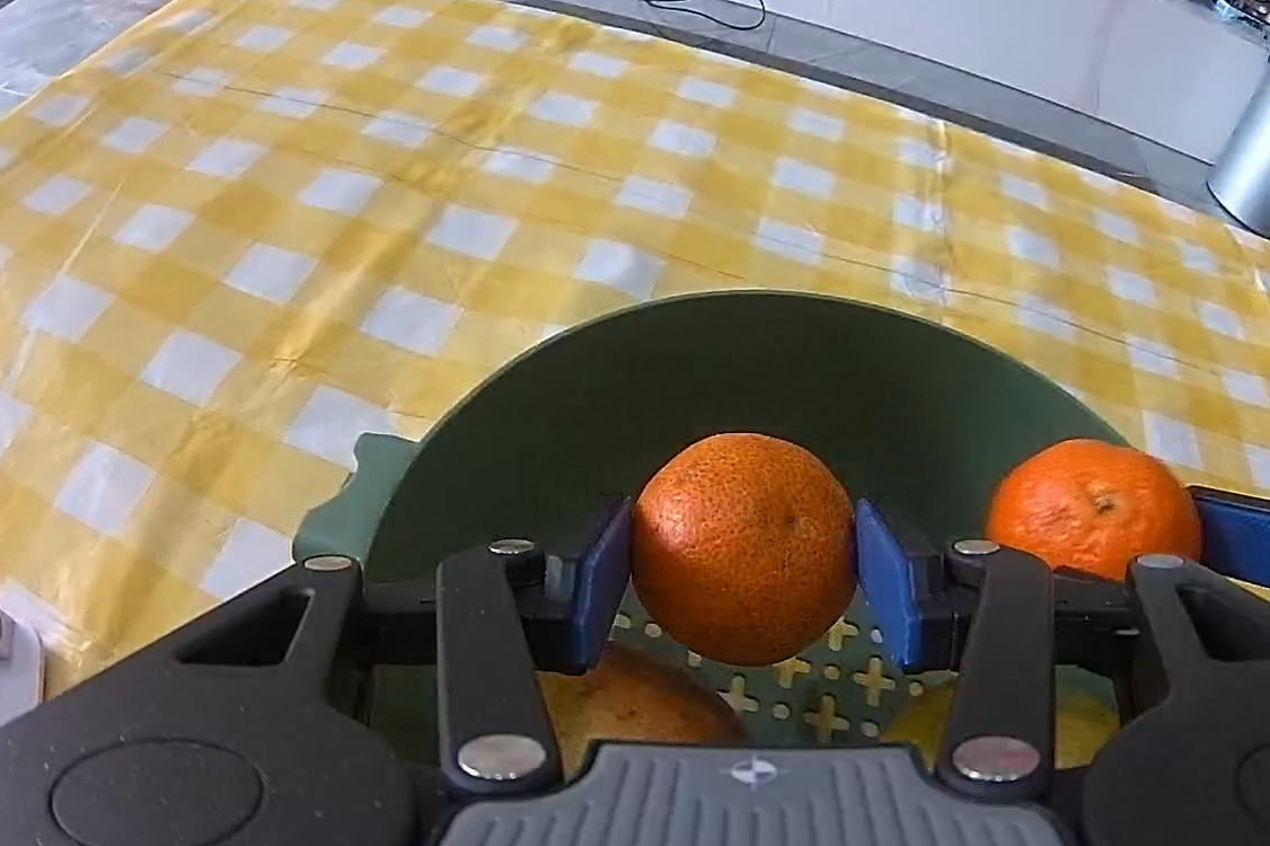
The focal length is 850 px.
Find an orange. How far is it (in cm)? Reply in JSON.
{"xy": [744, 523], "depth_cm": 13.1}
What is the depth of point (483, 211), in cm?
34.3
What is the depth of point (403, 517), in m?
0.15
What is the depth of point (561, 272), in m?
0.33
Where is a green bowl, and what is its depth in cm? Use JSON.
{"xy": [914, 412], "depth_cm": 23.4}
